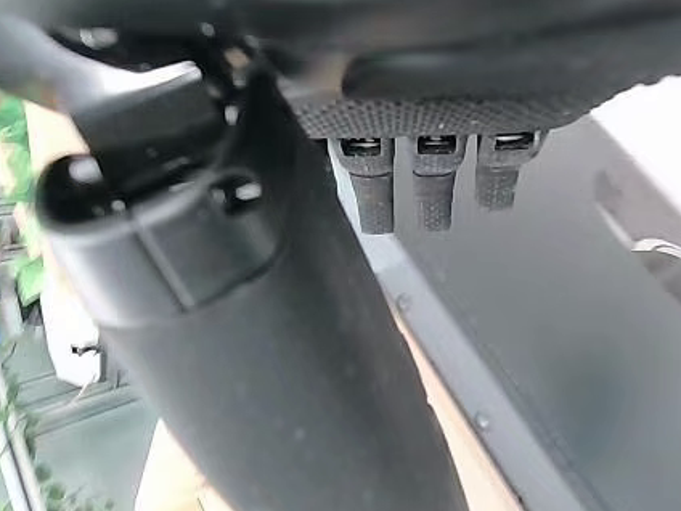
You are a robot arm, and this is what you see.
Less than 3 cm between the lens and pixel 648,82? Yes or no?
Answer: No
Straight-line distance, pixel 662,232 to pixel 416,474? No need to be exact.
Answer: Roughly 58 cm in a straight line.
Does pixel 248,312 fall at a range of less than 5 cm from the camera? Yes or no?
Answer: No
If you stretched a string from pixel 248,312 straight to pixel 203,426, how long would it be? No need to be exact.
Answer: Estimated: 2 cm.
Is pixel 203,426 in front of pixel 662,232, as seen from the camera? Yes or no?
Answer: Yes
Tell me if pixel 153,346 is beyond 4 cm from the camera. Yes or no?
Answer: Yes
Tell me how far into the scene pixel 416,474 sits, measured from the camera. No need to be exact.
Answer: Maybe 9 cm.
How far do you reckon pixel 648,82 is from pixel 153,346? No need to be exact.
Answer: roughly 8 cm
